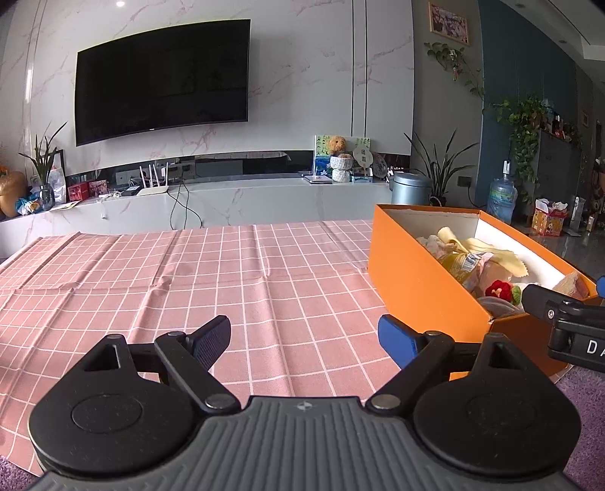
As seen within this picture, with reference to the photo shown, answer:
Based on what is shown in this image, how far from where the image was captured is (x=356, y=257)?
488 millimetres

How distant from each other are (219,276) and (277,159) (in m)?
1.475

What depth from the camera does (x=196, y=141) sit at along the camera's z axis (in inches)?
62.86

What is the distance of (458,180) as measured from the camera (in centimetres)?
205.7

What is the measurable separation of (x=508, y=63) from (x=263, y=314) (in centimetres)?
297.1

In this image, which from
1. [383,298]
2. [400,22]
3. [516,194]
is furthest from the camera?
[516,194]

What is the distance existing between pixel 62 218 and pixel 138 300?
1.680m

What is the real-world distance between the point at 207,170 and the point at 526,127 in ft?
8.762

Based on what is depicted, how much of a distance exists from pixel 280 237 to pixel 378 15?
1930mm

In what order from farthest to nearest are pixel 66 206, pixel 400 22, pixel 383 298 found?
pixel 400 22, pixel 66 206, pixel 383 298

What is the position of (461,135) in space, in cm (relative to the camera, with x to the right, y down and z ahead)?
(128.5, -95.4, 189.7)

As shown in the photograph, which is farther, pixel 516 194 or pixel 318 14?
pixel 516 194

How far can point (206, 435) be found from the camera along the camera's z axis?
4.8 centimetres

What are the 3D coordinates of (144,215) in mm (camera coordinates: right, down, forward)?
(-940, -220, 1464)

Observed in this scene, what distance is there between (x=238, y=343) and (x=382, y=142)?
73.30 inches

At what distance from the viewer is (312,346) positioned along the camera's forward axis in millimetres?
287

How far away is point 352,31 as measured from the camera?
57.20 inches

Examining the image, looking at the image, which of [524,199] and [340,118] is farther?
[524,199]

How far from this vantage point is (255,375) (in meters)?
0.247

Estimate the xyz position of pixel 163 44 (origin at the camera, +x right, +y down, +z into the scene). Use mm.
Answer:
(-850, -1261, 1196)

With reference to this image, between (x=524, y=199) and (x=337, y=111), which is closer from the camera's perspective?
(x=337, y=111)

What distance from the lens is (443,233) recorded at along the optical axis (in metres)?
0.375

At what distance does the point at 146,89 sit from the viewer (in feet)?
4.265
